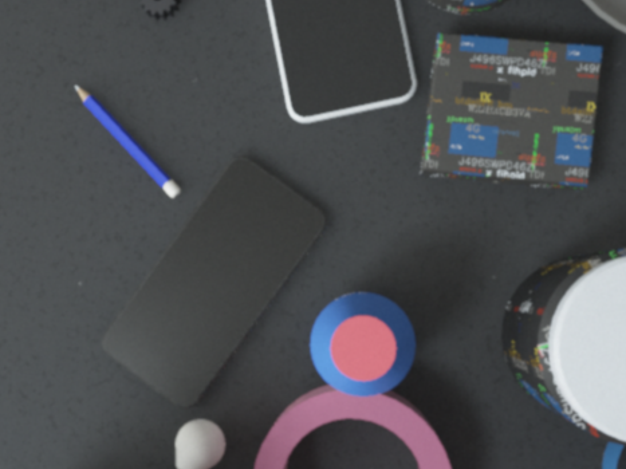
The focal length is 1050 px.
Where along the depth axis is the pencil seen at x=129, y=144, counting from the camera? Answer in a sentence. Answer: The estimated depth of the pencil seen at x=129, y=144 from the camera is 612 millimetres.
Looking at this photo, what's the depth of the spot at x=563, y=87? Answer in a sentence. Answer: The depth of the spot at x=563, y=87 is 582 millimetres.
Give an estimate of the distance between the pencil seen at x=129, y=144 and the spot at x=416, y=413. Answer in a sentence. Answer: The actual distance between the pencil seen at x=129, y=144 and the spot at x=416, y=413 is close to 226 millimetres.
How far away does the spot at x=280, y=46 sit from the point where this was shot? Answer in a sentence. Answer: The camera's distance to the spot at x=280, y=46 comes out to 609 millimetres.
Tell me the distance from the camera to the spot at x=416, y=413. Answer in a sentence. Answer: The distance from the camera to the spot at x=416, y=413 is 560 millimetres.
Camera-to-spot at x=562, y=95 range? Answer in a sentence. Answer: The depth of the spot at x=562, y=95 is 582 millimetres.
